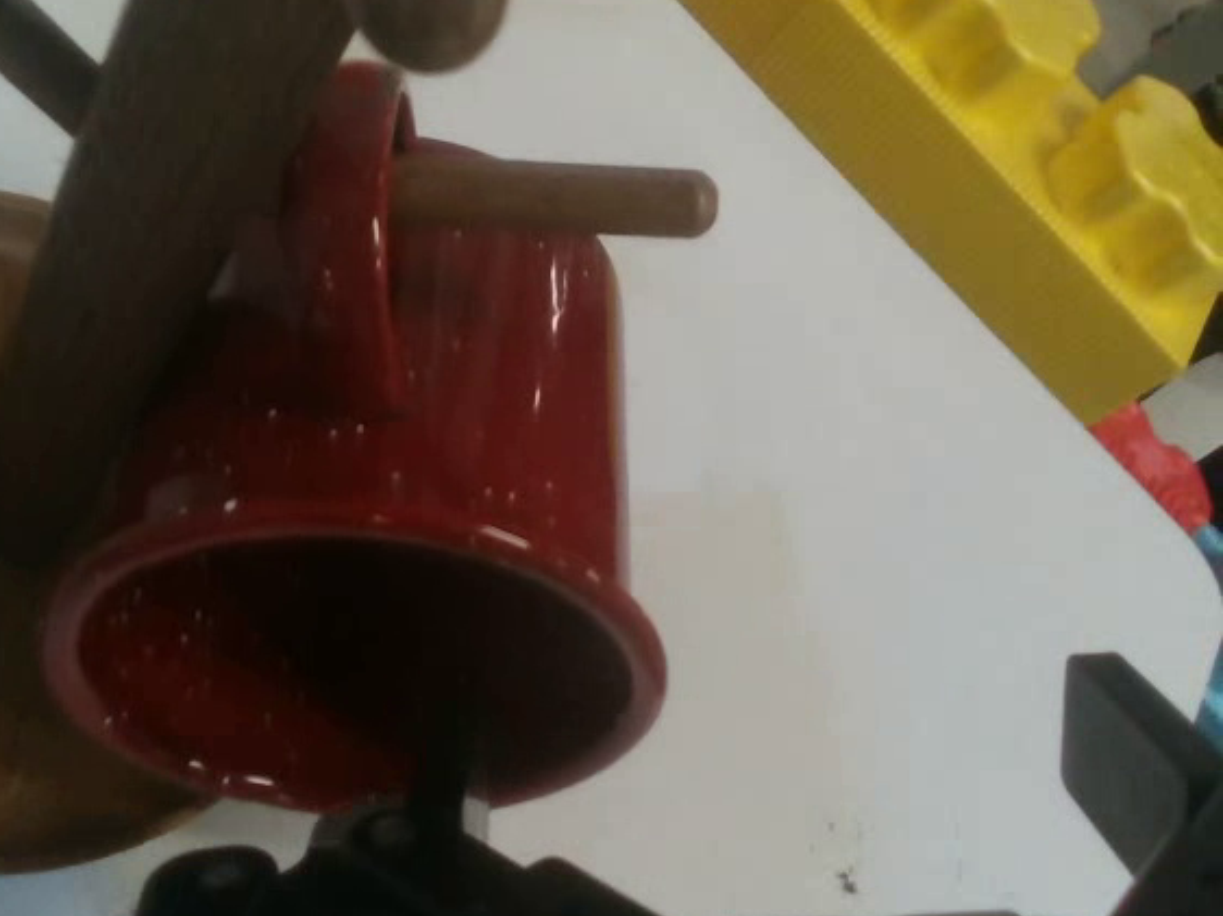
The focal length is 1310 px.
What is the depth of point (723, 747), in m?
0.35
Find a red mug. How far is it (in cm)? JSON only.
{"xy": [475, 610], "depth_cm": 26.3}
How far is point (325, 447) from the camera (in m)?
0.19
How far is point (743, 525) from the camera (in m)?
0.39
